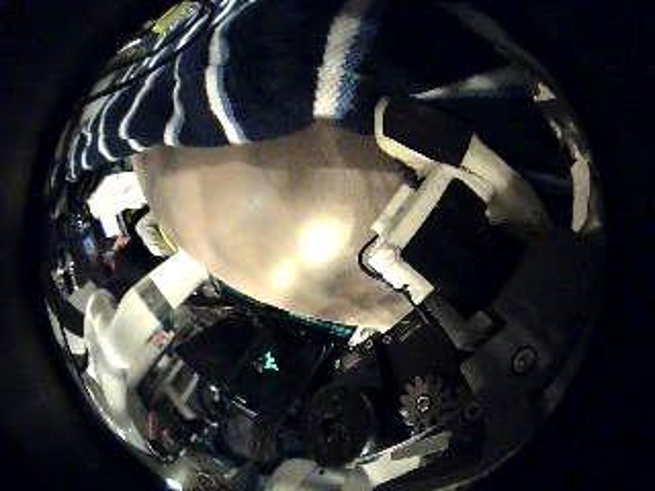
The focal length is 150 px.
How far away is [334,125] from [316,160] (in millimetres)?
22

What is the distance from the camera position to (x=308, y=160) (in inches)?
3.24

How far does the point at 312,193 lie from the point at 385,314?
11.8cm

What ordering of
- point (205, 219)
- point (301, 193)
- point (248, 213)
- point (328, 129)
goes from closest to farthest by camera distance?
point (328, 129) < point (301, 193) < point (248, 213) < point (205, 219)

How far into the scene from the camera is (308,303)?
149 millimetres

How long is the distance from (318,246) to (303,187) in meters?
0.042

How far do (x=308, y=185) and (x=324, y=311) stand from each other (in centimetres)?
12.1

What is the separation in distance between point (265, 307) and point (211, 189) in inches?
10.79

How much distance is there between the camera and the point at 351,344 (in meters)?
0.271

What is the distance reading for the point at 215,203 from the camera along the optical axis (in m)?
0.121

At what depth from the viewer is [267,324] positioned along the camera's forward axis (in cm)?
28.1

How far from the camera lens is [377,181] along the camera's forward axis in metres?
0.077

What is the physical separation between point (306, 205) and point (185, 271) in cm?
32.9

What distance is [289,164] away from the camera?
0.284 ft

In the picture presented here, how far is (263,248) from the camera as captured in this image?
0.423 feet

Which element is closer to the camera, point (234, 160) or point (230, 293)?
point (234, 160)

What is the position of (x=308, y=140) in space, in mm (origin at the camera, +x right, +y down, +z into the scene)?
(-8, -57, 76)

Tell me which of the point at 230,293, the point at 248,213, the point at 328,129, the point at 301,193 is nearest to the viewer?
the point at 328,129

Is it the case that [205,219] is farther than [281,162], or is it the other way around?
[205,219]

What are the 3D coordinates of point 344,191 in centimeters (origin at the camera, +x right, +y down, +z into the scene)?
(1.3, -2.9, 8.5)

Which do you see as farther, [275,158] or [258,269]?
[258,269]

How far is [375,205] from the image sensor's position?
84 mm

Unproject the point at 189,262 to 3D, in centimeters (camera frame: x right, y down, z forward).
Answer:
(-28.4, 4.6, 26.4)
